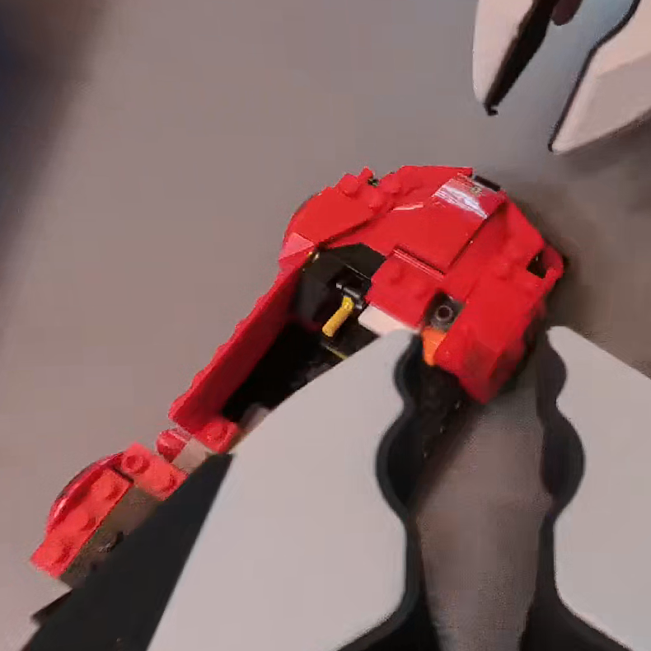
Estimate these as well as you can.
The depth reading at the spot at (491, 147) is 21.9 cm.
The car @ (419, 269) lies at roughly 17.4 cm from the camera.
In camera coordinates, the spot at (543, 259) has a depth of 18.0 cm.
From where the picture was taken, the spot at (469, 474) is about 17.5 cm away.
